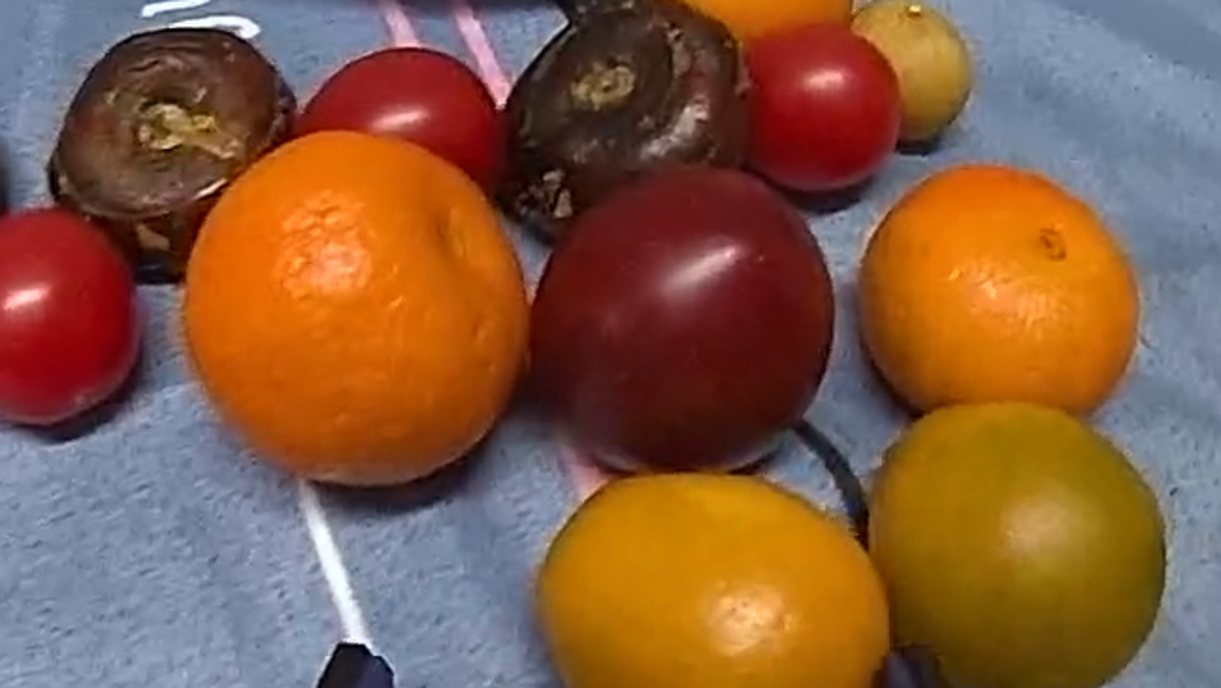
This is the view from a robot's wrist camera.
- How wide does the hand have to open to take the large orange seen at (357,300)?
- 4.2 cm
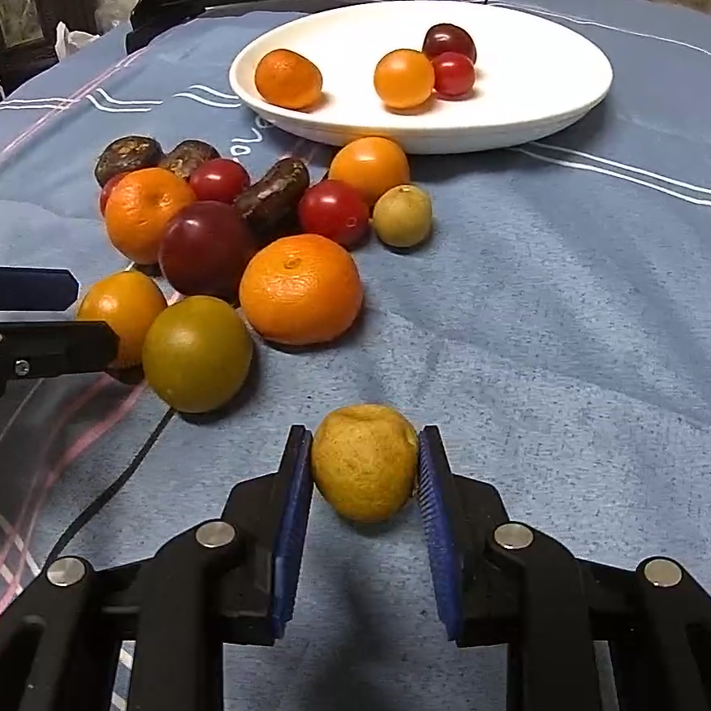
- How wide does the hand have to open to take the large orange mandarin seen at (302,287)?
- 4.3 cm
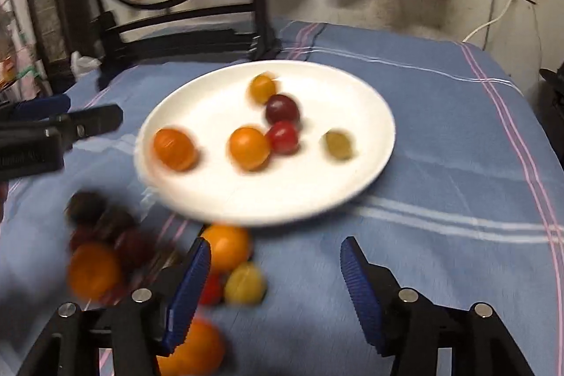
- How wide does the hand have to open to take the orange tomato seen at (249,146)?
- 3.8 cm
